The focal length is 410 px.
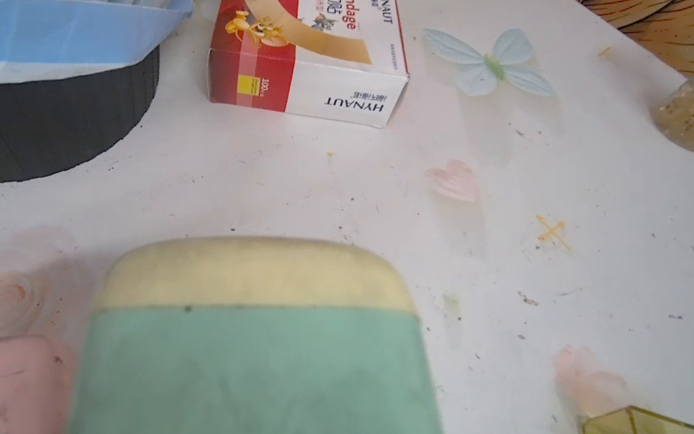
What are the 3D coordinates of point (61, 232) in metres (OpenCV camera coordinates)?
(-0.162, 0.009, 0.207)

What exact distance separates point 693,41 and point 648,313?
0.332 metres

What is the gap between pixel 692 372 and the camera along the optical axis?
28.1 centimetres

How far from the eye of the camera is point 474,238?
28.7 cm

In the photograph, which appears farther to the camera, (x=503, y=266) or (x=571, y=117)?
(x=571, y=117)

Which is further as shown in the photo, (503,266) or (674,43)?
(674,43)

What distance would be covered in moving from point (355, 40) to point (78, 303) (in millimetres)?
236

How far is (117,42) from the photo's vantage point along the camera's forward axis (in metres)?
0.180

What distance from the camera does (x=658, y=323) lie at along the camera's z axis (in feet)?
0.958

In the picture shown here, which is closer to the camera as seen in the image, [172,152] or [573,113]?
[172,152]

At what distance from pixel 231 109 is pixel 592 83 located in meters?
0.319

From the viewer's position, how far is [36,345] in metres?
0.113

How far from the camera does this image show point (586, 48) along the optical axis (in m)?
0.441

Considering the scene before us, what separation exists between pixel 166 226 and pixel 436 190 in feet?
0.590

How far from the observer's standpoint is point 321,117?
305mm

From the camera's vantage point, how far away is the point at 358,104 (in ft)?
0.959

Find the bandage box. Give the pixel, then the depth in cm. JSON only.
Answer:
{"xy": [304, 47], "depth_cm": 27.5}

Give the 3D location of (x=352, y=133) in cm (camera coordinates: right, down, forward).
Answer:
(0.1, -5.7, 30.6)

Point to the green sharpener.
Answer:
(251, 379)
